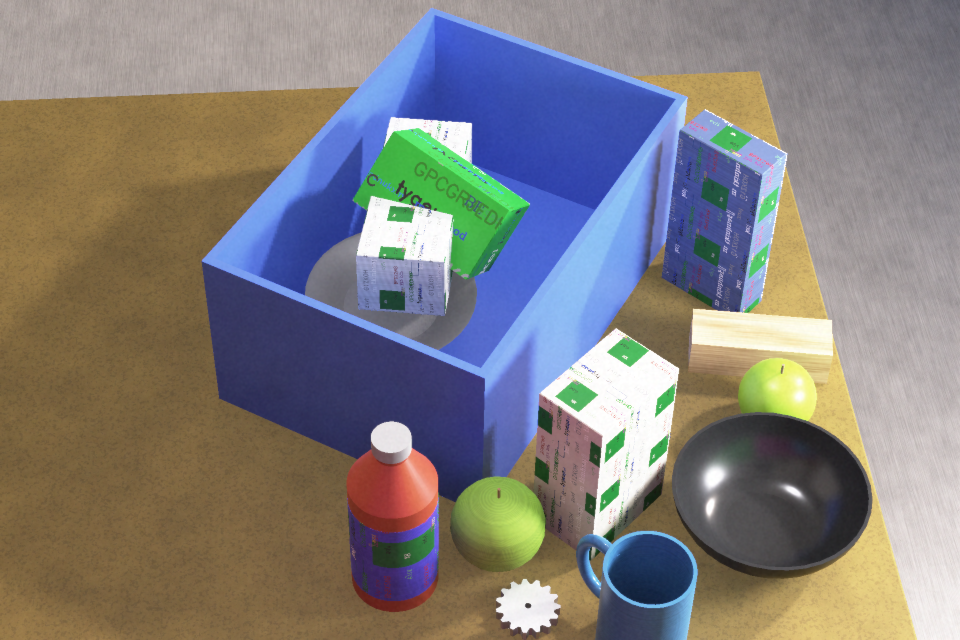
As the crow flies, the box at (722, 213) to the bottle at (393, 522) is 44 centimetres.
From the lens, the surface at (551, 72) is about 174 centimetres away.
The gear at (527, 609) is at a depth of 151 centimetres.
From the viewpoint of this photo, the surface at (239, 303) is 156 centimetres away.
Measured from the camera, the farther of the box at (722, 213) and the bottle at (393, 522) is the box.
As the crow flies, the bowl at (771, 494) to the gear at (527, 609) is 24 centimetres.
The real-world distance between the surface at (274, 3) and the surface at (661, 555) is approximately 179 centimetres.
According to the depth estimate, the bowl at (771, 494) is 160 centimetres from the camera.
